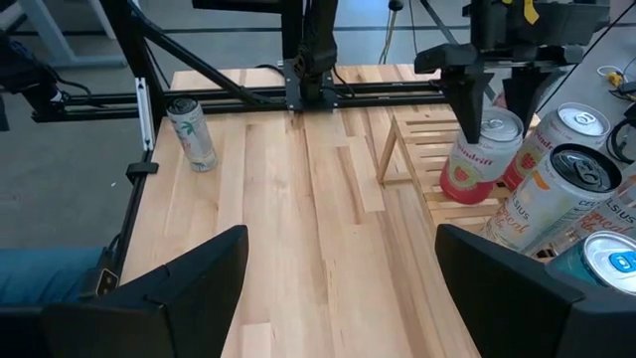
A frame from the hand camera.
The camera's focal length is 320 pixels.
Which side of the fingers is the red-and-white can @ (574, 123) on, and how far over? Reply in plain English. 28.3 cm to the right.
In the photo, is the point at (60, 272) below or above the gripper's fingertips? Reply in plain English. In the photo, the point at (60, 272) is below the gripper's fingertips.
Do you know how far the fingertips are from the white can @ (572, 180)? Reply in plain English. Around 25.3 cm, I'd say.
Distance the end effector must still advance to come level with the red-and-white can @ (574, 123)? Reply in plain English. Approximately 26.3 cm.
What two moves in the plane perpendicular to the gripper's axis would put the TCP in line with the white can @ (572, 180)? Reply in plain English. It's 20.1 cm to the right and 3.6 cm down in the gripper's frame.
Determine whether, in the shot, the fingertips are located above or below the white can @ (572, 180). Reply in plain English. The fingertips appear below the white can @ (572, 180) in the shot.
